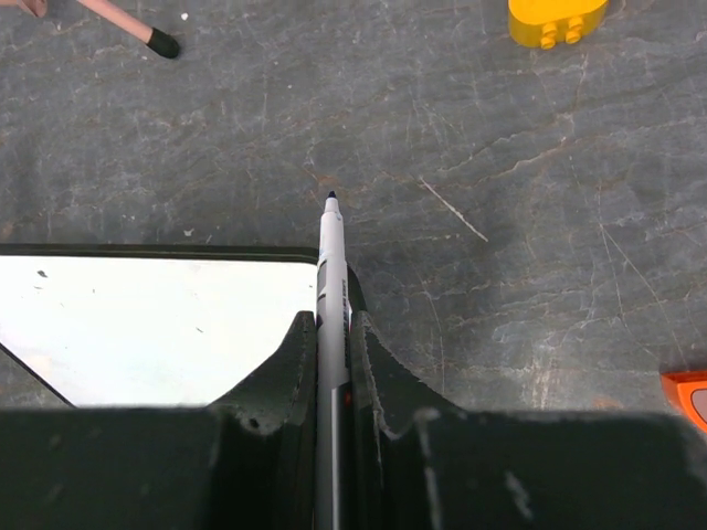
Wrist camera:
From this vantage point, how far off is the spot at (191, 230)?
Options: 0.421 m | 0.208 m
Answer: 0.421 m
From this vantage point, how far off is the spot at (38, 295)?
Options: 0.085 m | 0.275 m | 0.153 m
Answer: 0.275 m
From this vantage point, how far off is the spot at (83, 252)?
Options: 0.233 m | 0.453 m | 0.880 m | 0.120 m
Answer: 0.233 m
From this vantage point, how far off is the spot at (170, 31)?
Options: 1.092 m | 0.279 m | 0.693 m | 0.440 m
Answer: 0.440 m
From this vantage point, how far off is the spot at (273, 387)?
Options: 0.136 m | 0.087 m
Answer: 0.087 m
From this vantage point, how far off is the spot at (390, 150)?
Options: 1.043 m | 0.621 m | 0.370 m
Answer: 0.370 m
